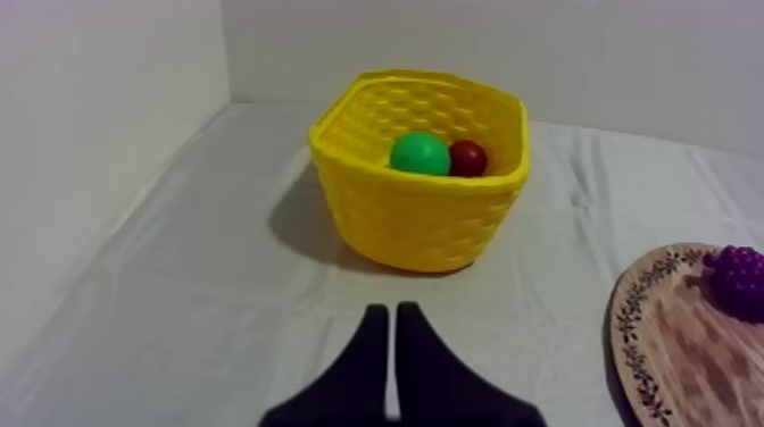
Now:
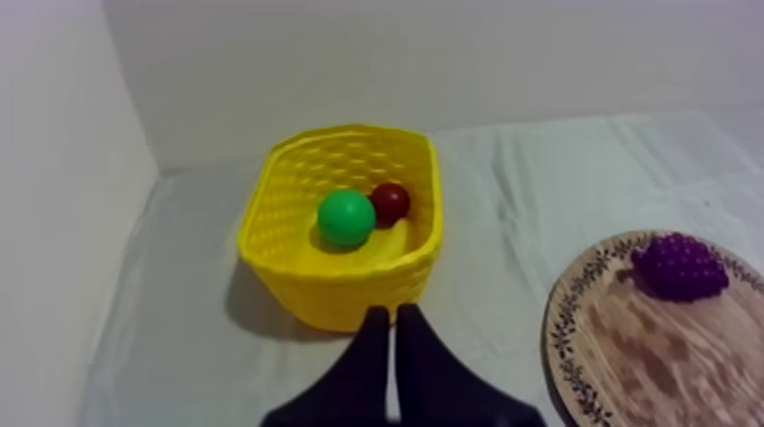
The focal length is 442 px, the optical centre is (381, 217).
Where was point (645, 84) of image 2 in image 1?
[725, 124]
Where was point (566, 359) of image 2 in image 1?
[630, 344]
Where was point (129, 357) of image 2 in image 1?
[147, 249]
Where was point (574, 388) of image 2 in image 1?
[636, 376]
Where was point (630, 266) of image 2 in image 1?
[698, 274]
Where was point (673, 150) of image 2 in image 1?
[745, 190]
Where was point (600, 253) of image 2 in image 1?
[670, 255]
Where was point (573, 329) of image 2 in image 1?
[639, 318]
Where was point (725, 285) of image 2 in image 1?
out of view
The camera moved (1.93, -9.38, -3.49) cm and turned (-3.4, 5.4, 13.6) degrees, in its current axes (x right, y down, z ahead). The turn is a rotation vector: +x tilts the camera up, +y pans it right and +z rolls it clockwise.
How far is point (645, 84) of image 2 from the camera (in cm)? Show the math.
Same point in image 1: (725, 124)
Lens distortion: too large to triangulate
Depth by eye: about 66.6 cm
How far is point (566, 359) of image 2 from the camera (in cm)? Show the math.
Same point in image 1: (630, 344)
Lens distortion: too large to triangulate
Depth by eye: about 36.9 cm
